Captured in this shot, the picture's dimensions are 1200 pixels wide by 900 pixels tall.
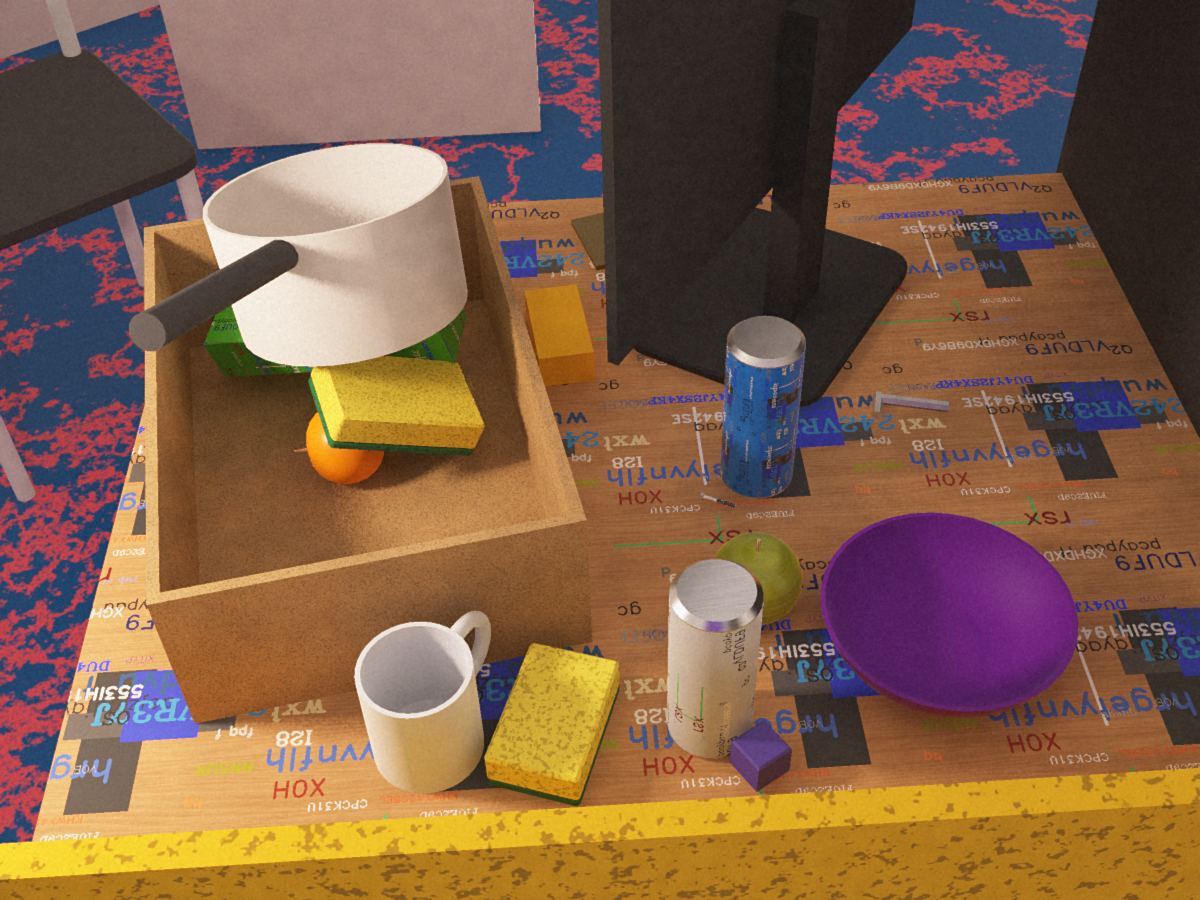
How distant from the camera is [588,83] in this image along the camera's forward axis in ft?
9.831

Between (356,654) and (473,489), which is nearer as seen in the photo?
(356,654)

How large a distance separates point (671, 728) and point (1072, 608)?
0.264 m

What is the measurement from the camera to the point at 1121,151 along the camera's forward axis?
1155mm

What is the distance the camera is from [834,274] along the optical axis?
1178 mm

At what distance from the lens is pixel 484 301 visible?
1175mm

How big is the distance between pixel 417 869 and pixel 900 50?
270.7cm

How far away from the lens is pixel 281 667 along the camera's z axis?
2.841 ft

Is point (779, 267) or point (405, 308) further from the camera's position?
point (779, 267)

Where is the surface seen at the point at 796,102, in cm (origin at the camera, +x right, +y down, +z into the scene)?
(14.1, -24.9, 99.4)

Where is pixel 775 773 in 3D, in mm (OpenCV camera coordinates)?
(106, 195, 837)

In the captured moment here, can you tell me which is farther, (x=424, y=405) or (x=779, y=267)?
(x=779, y=267)

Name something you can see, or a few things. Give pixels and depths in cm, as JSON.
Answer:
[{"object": "cube", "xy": [760, 755], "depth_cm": 82.7}]

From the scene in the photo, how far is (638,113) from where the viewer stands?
0.813 m

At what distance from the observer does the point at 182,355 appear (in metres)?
1.090

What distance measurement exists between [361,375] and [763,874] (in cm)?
45.2

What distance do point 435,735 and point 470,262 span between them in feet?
1.540

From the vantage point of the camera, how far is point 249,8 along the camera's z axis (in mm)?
2636
